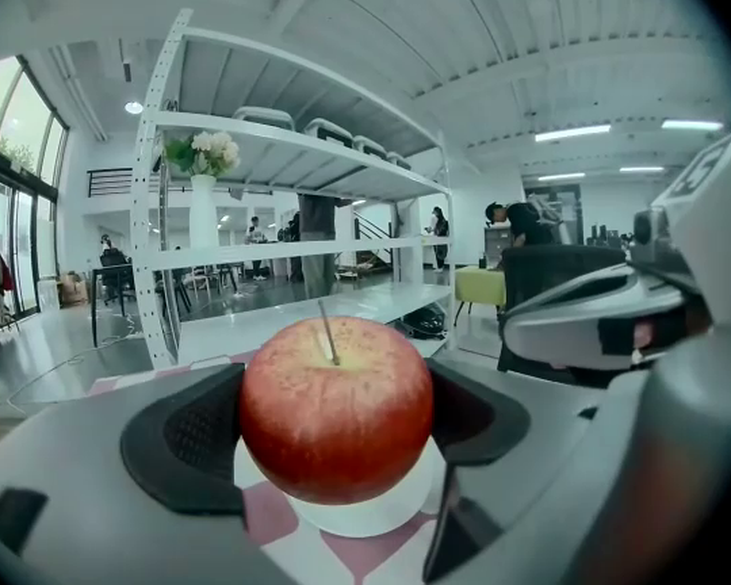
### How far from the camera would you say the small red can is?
I don't see any small red can in this image.

### Point to the apple, then give the depth in cm.
(335, 408), 7 centimeters

### Q: distance between point (335, 182) and point (240, 103)?
74 centimeters

